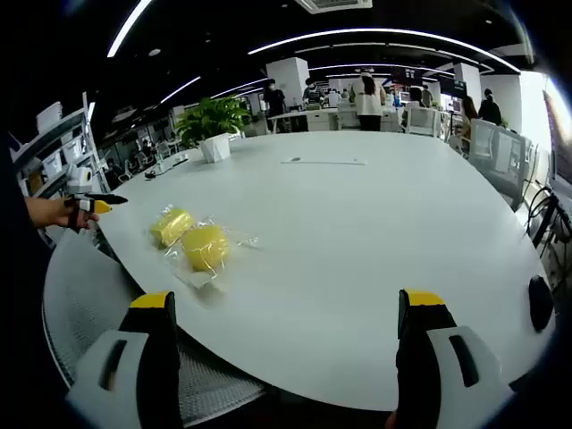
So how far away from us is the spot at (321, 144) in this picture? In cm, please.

The range from the camera to the spot at (321, 144) is 79.7 centimeters.

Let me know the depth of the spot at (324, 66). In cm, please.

The spot at (324, 66) sits 489.0 centimeters from the camera.

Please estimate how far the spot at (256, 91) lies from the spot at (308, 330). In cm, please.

The 3D distance between the spot at (256, 91) and the spot at (308, 330) comes to 663.3 centimeters.

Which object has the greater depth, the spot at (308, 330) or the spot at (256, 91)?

Between the spot at (308, 330) and the spot at (256, 91), the more distant from the lens is the spot at (256, 91).

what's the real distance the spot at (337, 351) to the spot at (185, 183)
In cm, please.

Between the spot at (337, 351) and the spot at (185, 183), the distance is 74.9 centimeters.

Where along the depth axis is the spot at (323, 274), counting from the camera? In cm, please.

The estimated depth of the spot at (323, 274) from the camera is 23.3 centimeters.

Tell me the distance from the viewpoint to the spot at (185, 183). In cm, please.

From the viewpoint of this photo, the spot at (185, 183) is 67.7 centimeters away.

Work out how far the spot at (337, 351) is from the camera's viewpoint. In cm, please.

Measured from the camera, the spot at (337, 351) is 14.3 centimeters away.

